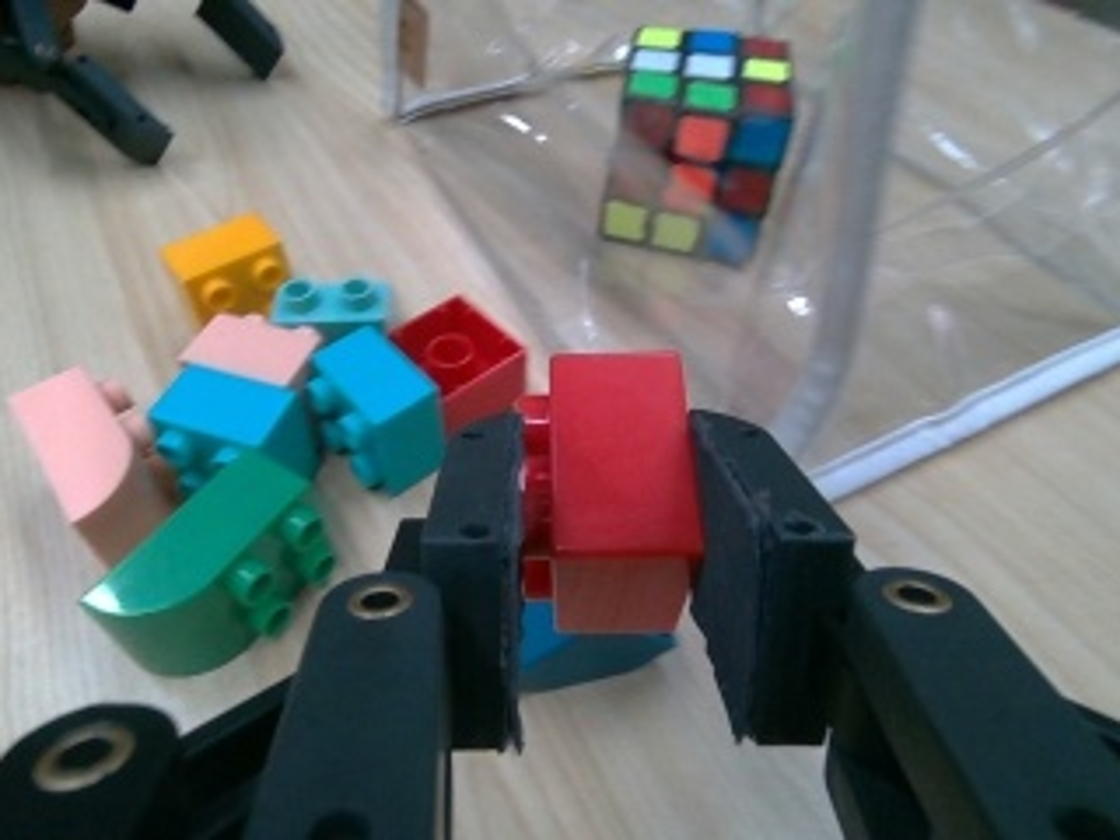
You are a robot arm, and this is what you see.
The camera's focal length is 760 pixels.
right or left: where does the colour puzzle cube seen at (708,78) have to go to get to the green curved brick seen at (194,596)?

left

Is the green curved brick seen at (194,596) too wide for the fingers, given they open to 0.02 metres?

Yes

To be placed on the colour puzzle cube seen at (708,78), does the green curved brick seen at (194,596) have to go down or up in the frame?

up

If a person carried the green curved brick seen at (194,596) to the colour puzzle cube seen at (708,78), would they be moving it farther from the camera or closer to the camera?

farther

